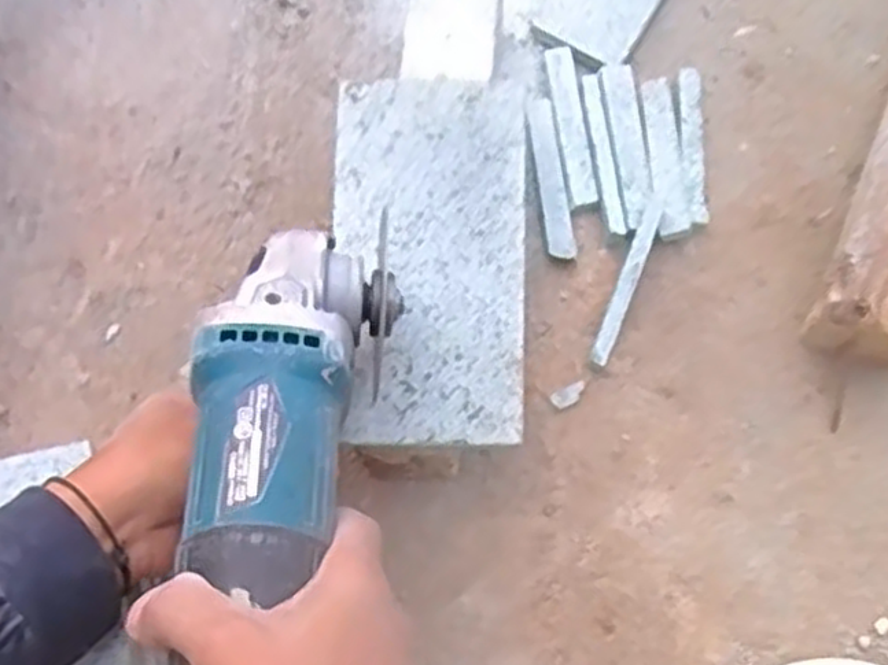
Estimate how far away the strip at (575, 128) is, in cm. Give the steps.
Opposite edges: (556, 47), (585, 208)
Real size ≈ 9.6 cm
Apparent size = √((585 − 556)² + (208 − 47)²) = 164 px
Focal length ≈ 930 px
Distance = focal length × real size ÷ apparent size = 930 × 9.6 ÷ 164 = 54.4 cm
